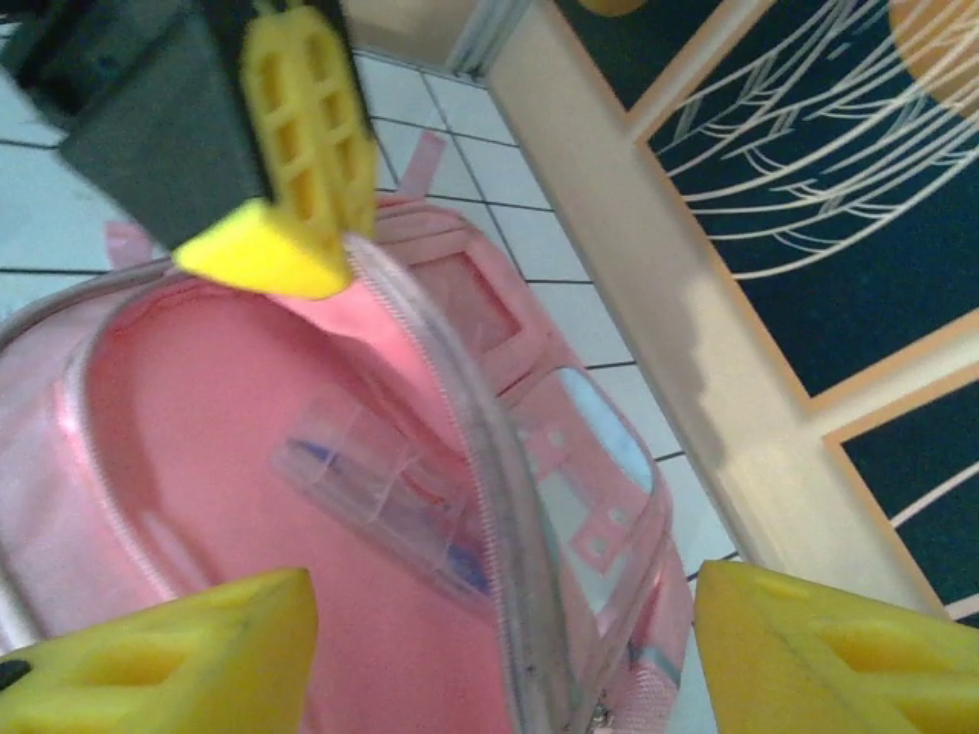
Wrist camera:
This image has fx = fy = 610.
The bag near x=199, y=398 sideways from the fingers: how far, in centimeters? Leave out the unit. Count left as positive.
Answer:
+10.1
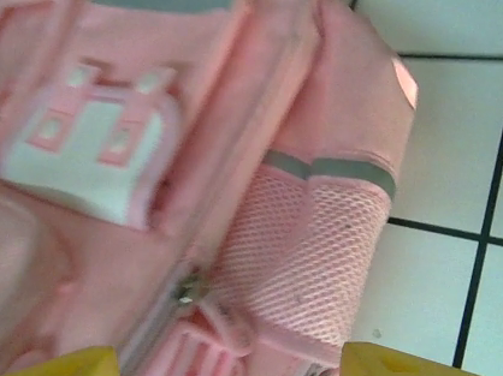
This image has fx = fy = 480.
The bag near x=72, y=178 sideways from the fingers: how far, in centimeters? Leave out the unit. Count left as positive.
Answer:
+7.4
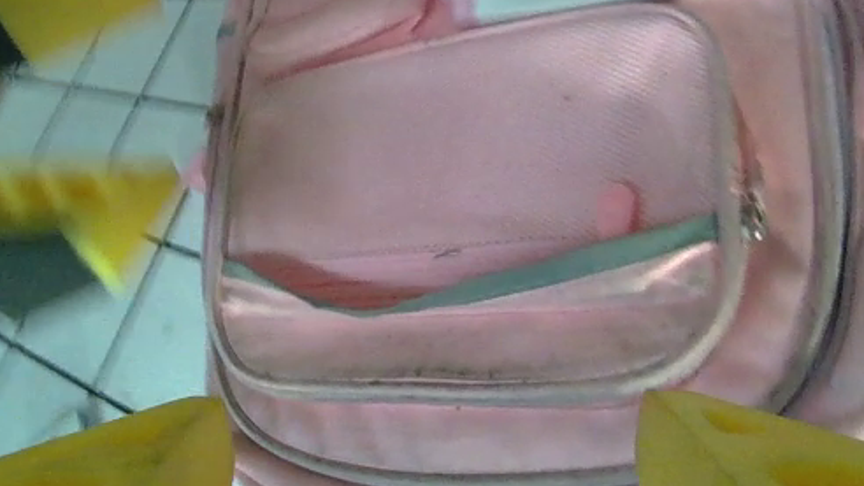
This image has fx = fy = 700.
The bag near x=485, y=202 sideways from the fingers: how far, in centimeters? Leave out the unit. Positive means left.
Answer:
-2.4
